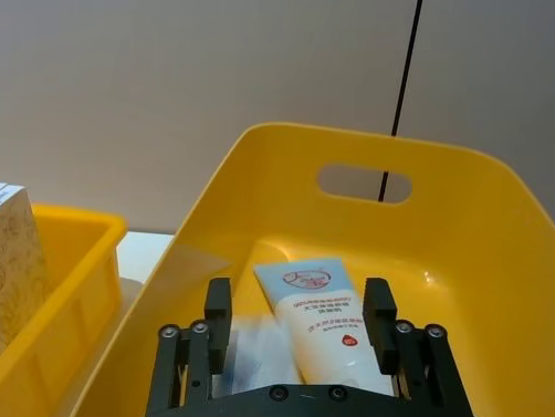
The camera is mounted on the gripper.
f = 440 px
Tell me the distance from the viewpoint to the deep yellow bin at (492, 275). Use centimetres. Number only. 31.2
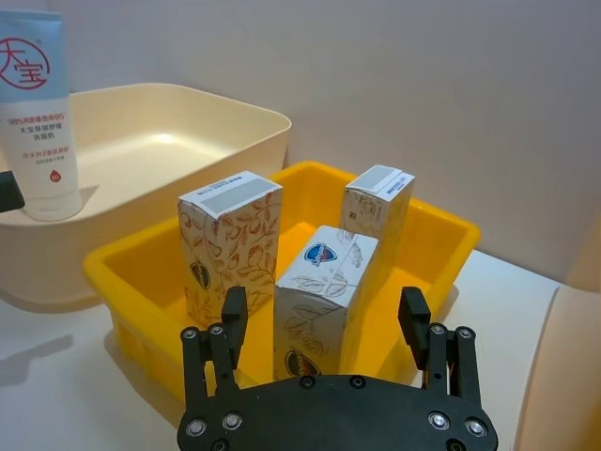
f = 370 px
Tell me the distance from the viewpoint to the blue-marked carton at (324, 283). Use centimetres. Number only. 16.8
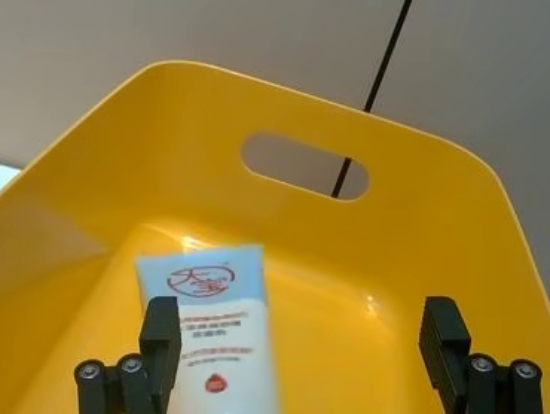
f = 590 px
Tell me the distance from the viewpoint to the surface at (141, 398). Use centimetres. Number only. 14.0
